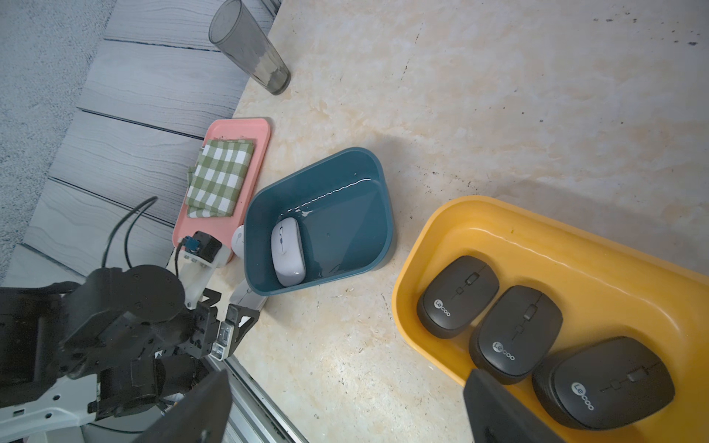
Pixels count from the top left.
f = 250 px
Query: how far away is the spot at pixel (577, 257) from the camera in this shot
[1] 54 mm
[2] 240 mm
[3] 114 mm
Result: [2] 240 mm
Query: Identify the one closer to the camera: the spot at pixel (64, 169) or the spot at pixel (578, 306).
[1] the spot at pixel (64, 169)
[2] the spot at pixel (578, 306)
Result: [2] the spot at pixel (578, 306)
Query: Does the spot at pixel (377, 316) sit beyond the 700 mm mark from the camera?
[1] No
[2] Yes
Result: [1] No
Query: I'm trying to tell which is farther from the camera, the spot at pixel (261, 373) or the spot at pixel (510, 297).
[1] the spot at pixel (510, 297)
[2] the spot at pixel (261, 373)
Result: [2] the spot at pixel (261, 373)
Query: Now find how far the spot at pixel (510, 297) is from the spot at pixel (577, 257).
[1] 38 mm
[2] 20 mm
[3] 70 mm
[4] 11 mm
Result: [3] 70 mm
Query: Report the depth value at the spot at pixel (151, 386).
[1] 200 mm
[2] 379 mm
Result: [2] 379 mm
Query: Kindly provide the distance between the spot at pixel (578, 306) and the spot at pixel (64, 169).
[1] 1501 mm
[2] 512 mm
[3] 877 mm
[4] 2571 mm
Result: [3] 877 mm
